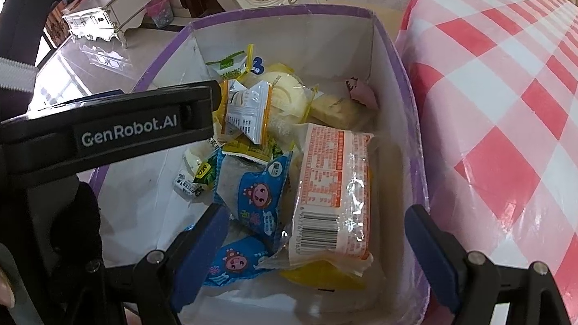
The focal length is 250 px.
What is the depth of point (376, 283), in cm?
19.7
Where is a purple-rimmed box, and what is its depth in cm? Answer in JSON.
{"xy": [415, 146], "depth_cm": 16.0}
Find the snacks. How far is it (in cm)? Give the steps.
Position in the image: (334, 195)
Edge pixels: (297, 194), (370, 200)
Size in pixels = √((370 − 297)² + (200 − 194)²) = 73 px
True size ≈ 5.0 cm
Depth = focal length × true size / size in pixels = 250 × 5.0 / 73 = 17.1 cm
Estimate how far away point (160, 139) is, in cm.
8.0
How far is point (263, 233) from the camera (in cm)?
19.3
